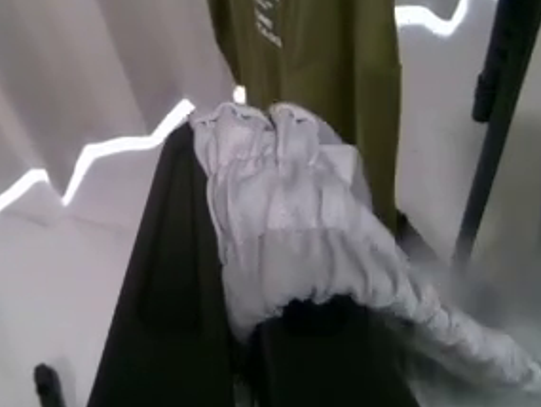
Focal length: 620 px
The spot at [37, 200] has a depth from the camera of 133.5 centimeters.
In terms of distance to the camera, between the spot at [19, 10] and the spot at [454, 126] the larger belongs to the spot at [454, 126].
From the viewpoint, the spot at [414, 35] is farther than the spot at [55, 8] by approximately 51.8 centimeters.
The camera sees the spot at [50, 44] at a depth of 112.8 centimeters.
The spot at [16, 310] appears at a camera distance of 118.0 centimeters.
